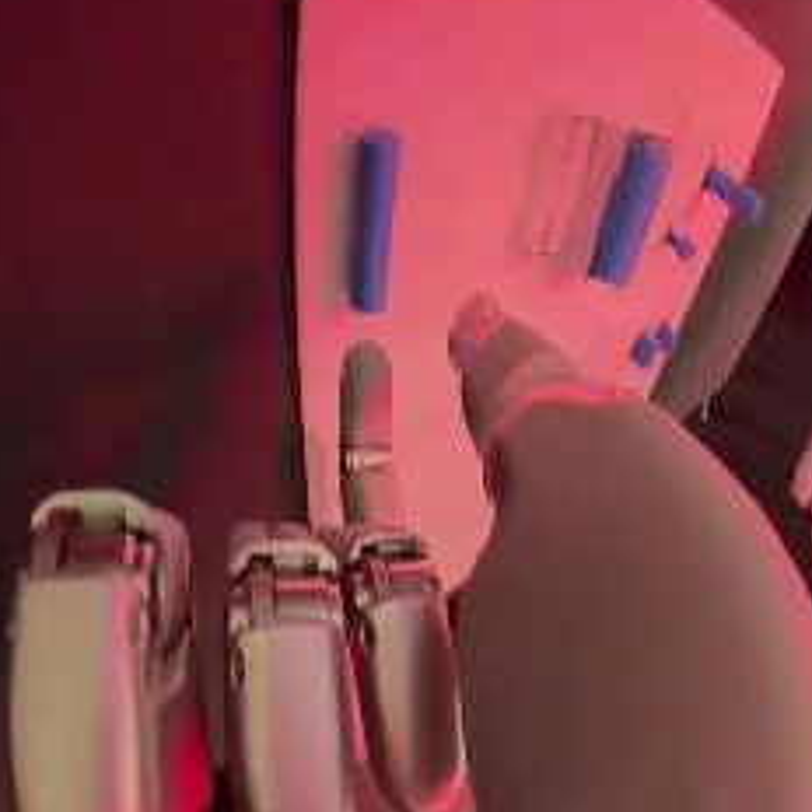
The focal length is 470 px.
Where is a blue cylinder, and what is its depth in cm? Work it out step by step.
Location: (642, 173)
Endpoints: (602, 278), (655, 141)
Apparent size = sqrt((655 - 602)**2 + (278 - 141)**2) = 147 px
Actual size ~ 6.2 cm
Depth = focal length * actual size / apparent size = 470 * 6.2 / 147 = 19.8 cm
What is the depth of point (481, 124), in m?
0.159
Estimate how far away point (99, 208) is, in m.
0.093
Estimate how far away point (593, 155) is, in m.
0.193
